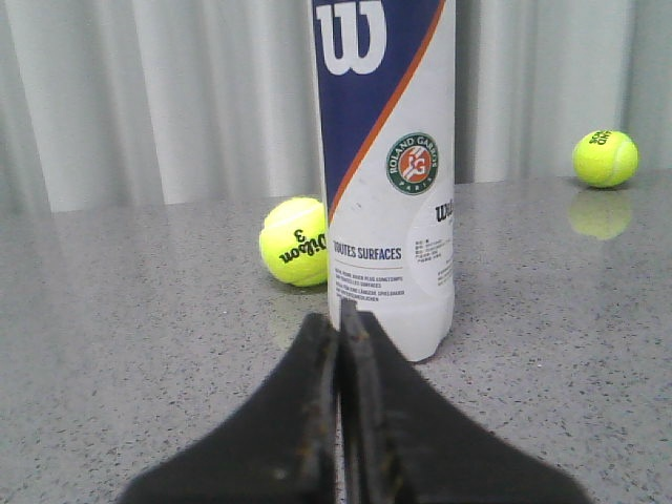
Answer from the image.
(1) Give me the range from the camera to the tennis can. (in cm) Roughly is fine.
Solution: about 25 cm
(2) Is distance camera to the spot at <107, 299> smaller than 70 cm? (yes/no)
Solution: yes
(3) Please give distance of the spot at <193, 295> from the spot at <165, 197>. (in cm) Roughly is fine.
Solution: about 32 cm
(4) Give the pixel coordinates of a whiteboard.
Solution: no whiteboard in this image
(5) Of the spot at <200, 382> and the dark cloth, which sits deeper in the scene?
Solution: dark cloth not visible
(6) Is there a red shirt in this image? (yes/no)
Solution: no
